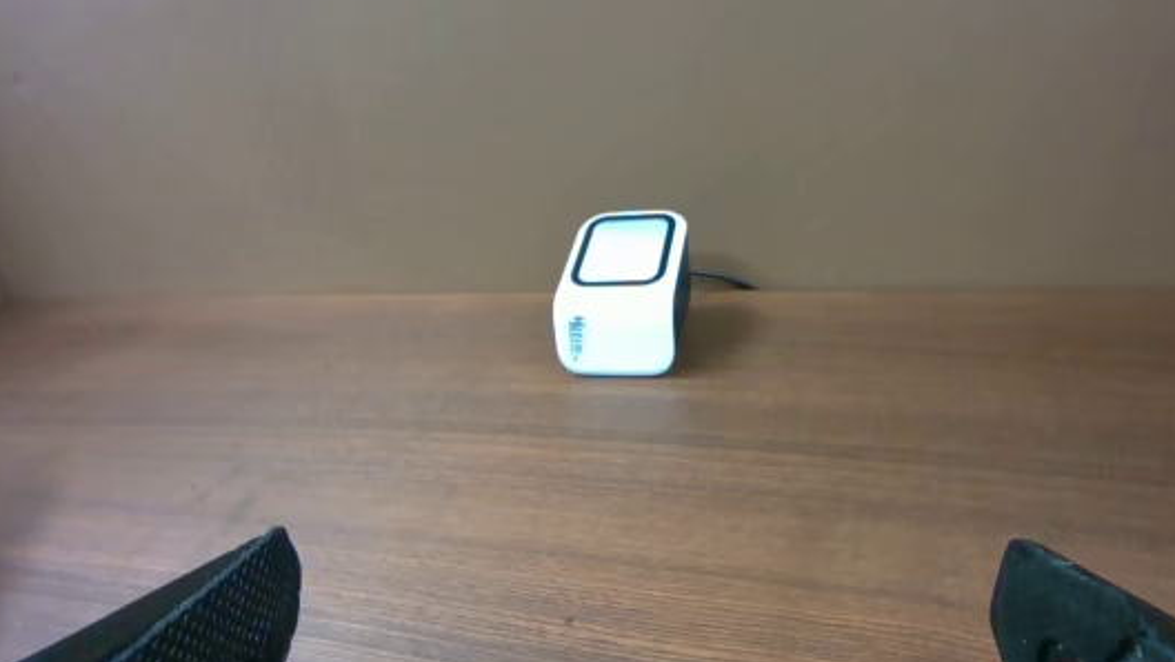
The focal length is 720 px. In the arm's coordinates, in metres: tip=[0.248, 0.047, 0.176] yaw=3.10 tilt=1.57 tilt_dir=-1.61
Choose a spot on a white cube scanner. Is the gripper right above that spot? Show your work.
White cube scanner: pixel (625, 285)
Spot straight below the gripper: below the image
Error right in the image ≈ -0.033 m
Error up in the image ≈ 0.405 m
Image right, in the arm's axes = (cos(yaw), sin(yaw)) = (cos(3.10), sin(3.10)) = (-0.999, 0.042)
Image up, in the arm's axes = (-sin(yaw), cos(yaw)) = (-0.042, -0.999)
Move = error right · image right + error up · image up = -0.033 · (-0.999, 0.042) + 0.405 · (-0.042, -0.999) = (0.016, -0.406) m
New position = tip + move = (0.248, 0.047) + (0.016, -0.406) = (0.264, -0.359) m
Distance to move = √(0.016² + (-0.406)²) = 0.406 m
Lined up (within 0.02 m)? 0.406 ≥ 0.02, so no
